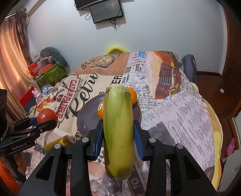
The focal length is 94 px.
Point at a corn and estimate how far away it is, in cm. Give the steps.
Pixel: (118, 129)
Opposite edges: (103, 133), (134, 131)
Apparent size = √((134 - 103)² + (133 - 131)²) = 31 px
True size ≈ 3.3 cm
Depth = focal length · true size / apparent size = 94 · 3.3 / 31 = 10.0 cm
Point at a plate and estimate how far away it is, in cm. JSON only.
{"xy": [88, 116], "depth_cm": 28.6}
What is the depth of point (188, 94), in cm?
26.1
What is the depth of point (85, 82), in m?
0.452
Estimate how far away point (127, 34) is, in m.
1.010
